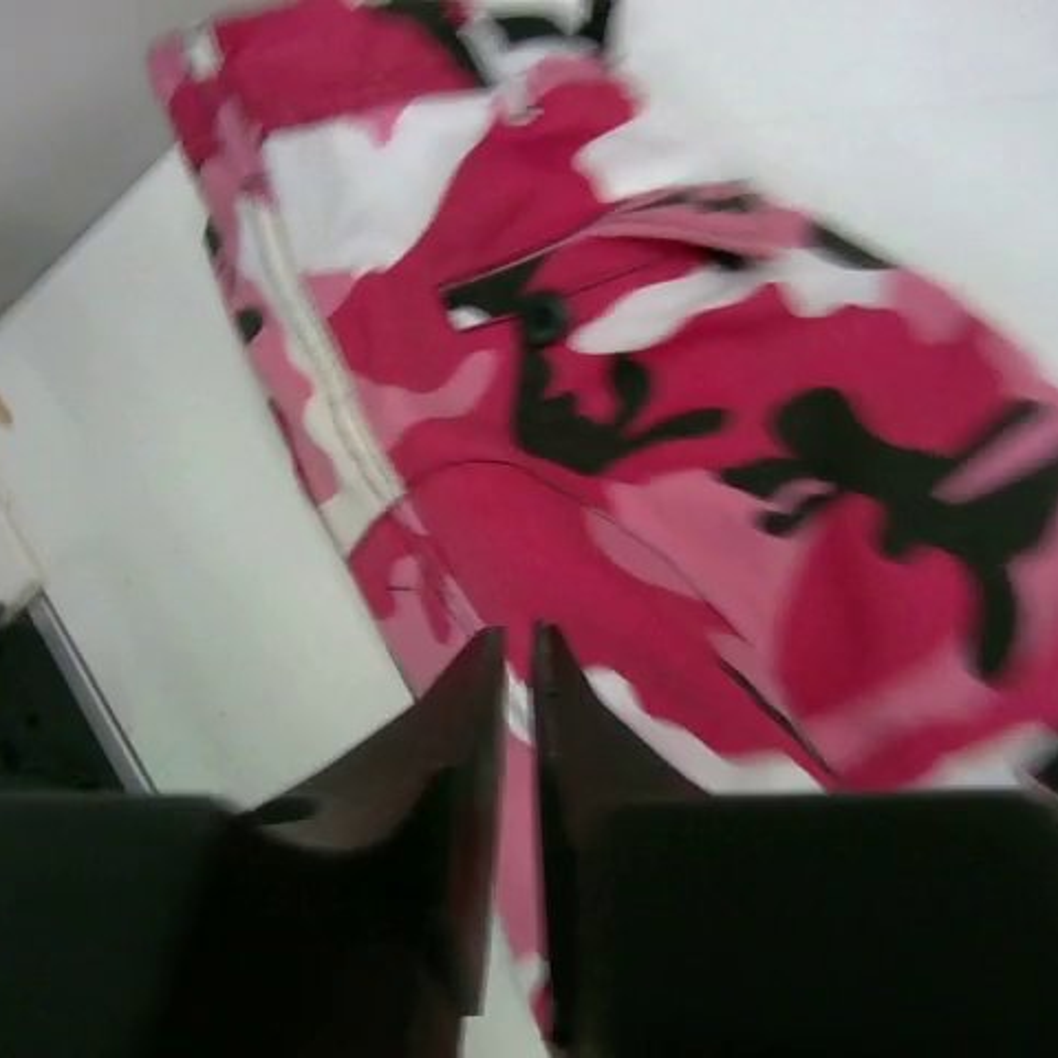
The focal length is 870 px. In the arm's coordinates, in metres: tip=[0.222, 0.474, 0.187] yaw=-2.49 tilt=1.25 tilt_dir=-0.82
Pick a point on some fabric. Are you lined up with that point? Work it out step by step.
Fabric: at (591, 391)
Spot straight below the gripper: (668, 745)
Gap right in the picture ~ -0.021 m
Gap up in the picture ~ 0.131 m
Picture right, in the arm's axes = (cos(yaw), sin(yaw)) = (cos(-2.49), sin(-2.49)) = (-0.795, -0.606)
Picture up, in the arm's axes = (-sin(yaw), cos(yaw)) = (0.606, -0.795)
Move = gap right * picture right + gap up * picture up = -0.021 * (-0.795, -0.606) + 0.131 * (0.606, -0.795) = (0.096, -0.091) m
New position = tip + move = (0.222, 0.474) + (0.096, -0.091) = (0.318, 0.383) m
Length of the move = sqrt(0.096**2 + (-0.091)**2) = 0.132 m
Lined up (within 0.02 m)? 0.132 >= 0.02, so no
